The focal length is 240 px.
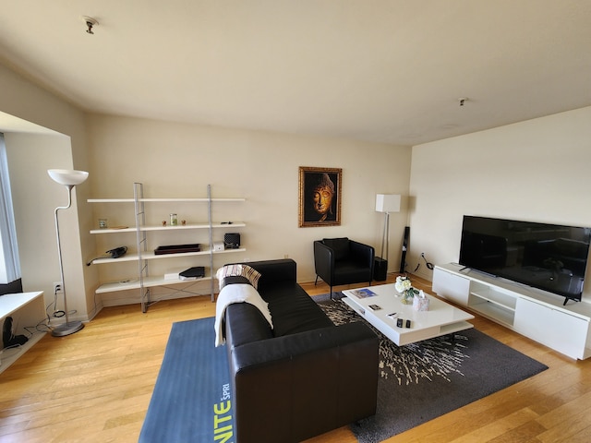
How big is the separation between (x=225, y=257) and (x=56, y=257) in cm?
186

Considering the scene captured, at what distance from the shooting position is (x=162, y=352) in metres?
2.27

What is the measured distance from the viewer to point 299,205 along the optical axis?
3.85 m

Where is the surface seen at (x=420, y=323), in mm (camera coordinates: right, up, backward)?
(1167, -952, -2201)

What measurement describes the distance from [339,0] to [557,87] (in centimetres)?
214

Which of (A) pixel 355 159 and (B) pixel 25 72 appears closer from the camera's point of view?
(B) pixel 25 72

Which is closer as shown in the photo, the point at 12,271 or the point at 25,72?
the point at 25,72

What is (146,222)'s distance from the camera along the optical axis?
318 centimetres

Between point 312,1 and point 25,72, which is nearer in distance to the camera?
point 312,1

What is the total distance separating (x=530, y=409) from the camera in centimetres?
169

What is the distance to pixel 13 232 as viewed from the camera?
8.14 feet

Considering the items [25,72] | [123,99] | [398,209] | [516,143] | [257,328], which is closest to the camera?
[257,328]

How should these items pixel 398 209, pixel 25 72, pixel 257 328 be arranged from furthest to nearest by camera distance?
pixel 398 209 → pixel 25 72 → pixel 257 328

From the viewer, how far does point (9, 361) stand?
209 cm

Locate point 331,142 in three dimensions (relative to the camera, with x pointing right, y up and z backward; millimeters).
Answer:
(609, 1318, -3939)

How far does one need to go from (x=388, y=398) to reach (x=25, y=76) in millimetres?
3838

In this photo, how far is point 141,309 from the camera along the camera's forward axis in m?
3.07

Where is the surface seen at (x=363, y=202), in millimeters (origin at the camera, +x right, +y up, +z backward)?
(1225, 342, -4262)

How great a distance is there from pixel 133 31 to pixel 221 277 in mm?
2000

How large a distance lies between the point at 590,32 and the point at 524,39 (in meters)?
0.30

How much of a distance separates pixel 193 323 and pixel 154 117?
2.58m

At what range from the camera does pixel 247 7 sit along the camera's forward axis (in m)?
1.17

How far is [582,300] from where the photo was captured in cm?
243
